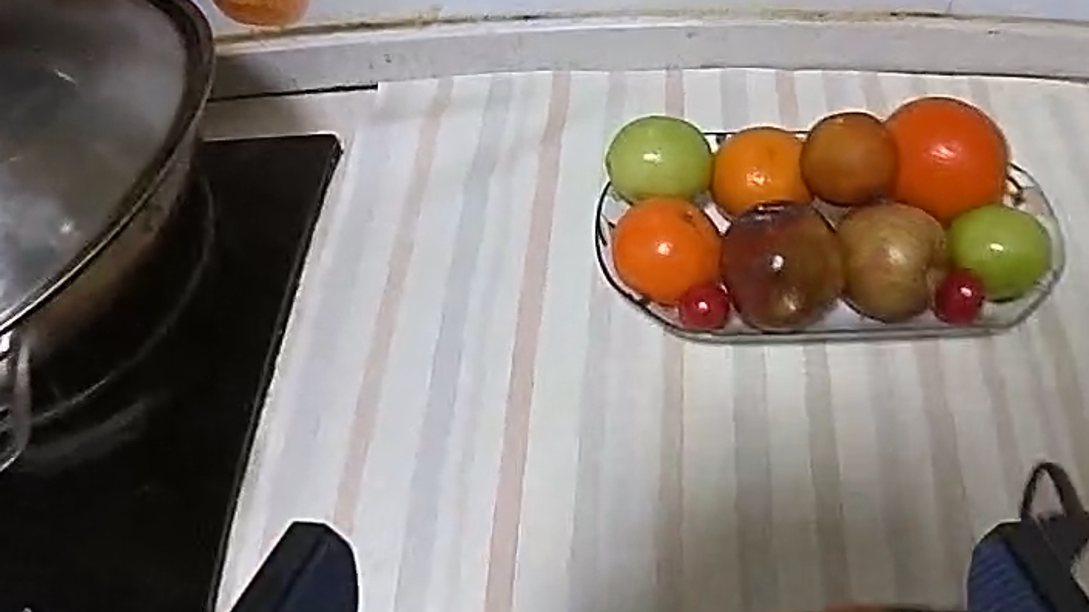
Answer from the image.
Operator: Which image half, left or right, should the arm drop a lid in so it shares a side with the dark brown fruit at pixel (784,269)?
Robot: Right
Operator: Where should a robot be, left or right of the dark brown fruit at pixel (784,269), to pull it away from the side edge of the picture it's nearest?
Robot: Left
